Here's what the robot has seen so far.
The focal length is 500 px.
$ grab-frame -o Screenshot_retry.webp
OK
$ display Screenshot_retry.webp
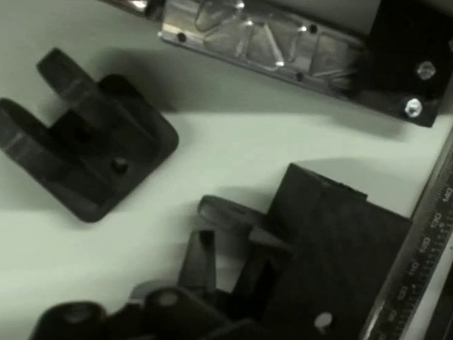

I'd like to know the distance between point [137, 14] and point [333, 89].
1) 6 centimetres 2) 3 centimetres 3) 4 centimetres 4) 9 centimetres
1) 6 centimetres

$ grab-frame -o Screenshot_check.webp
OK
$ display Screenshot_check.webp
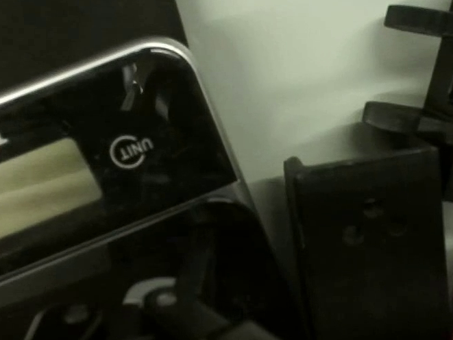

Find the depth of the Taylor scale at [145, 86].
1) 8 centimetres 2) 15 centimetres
2) 15 centimetres

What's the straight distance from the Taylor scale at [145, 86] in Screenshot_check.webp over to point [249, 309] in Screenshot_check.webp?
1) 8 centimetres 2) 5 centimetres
1) 8 centimetres

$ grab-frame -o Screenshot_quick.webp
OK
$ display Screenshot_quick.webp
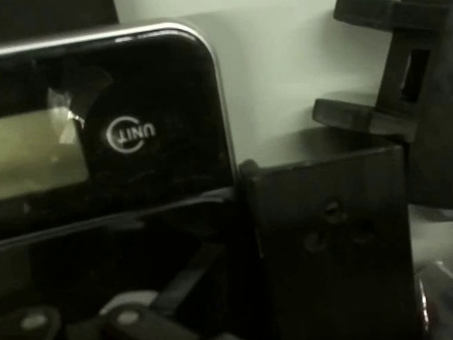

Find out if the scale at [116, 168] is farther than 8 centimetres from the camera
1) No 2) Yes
2) Yes

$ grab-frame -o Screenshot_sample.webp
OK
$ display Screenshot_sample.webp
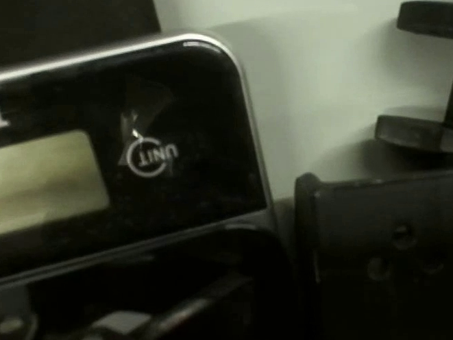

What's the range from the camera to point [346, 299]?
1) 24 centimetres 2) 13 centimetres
2) 13 centimetres

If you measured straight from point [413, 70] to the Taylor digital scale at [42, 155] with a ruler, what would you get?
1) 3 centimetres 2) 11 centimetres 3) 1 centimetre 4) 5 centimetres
2) 11 centimetres

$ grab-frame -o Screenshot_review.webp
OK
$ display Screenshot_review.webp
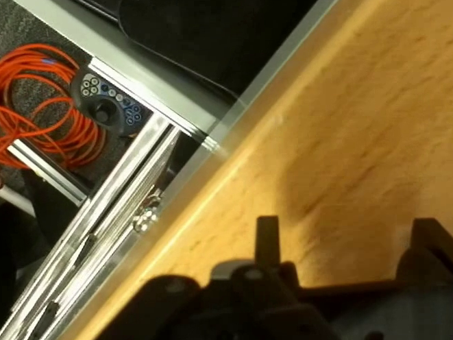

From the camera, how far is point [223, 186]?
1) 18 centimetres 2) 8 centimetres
1) 18 centimetres

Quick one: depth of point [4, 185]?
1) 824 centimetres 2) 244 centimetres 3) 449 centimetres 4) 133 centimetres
4) 133 centimetres

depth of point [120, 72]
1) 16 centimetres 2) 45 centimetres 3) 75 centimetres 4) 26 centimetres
4) 26 centimetres

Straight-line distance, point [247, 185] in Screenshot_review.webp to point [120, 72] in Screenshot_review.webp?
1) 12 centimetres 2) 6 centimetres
1) 12 centimetres

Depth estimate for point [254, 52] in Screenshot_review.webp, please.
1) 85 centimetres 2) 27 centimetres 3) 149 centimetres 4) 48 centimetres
2) 27 centimetres

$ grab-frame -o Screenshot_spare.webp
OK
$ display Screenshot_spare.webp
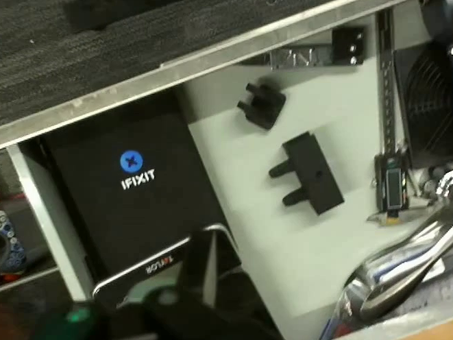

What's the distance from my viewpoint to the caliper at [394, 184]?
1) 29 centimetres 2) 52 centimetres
2) 52 centimetres

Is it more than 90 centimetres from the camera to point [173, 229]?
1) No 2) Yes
1) No

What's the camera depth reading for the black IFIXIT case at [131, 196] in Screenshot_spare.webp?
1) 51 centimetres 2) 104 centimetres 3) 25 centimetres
1) 51 centimetres

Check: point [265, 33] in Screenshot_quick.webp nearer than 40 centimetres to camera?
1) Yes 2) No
1) Yes

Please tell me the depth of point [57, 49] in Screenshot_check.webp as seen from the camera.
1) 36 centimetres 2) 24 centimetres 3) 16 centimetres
3) 16 centimetres

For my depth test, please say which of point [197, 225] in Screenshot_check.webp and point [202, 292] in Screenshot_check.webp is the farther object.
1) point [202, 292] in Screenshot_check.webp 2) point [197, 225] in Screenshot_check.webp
2) point [197, 225] in Screenshot_check.webp

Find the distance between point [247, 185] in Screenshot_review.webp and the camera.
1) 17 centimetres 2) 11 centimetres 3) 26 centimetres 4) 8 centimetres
1) 17 centimetres

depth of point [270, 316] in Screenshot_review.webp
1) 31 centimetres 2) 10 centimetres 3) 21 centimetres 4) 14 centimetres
2) 10 centimetres

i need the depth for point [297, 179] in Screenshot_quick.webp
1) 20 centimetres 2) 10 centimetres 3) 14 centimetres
3) 14 centimetres

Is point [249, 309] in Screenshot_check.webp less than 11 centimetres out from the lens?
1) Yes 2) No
2) No

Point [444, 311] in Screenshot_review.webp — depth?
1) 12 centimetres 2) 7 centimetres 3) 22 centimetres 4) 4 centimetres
1) 12 centimetres

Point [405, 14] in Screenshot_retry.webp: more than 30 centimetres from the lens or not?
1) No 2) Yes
1) No

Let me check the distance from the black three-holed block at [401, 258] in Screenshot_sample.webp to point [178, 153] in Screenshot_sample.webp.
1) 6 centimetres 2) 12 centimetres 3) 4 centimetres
1) 6 centimetres

